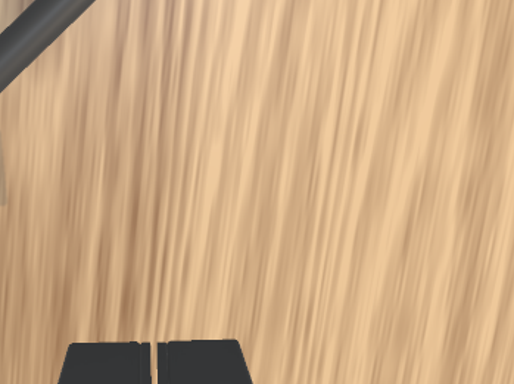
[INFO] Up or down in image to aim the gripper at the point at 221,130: up
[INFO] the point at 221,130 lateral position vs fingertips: right: 0.01m
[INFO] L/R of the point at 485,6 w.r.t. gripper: right
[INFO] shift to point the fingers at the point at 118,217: left: 0.00m / up: 0.01m
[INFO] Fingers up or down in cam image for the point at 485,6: up
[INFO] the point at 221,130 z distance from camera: 0.12m
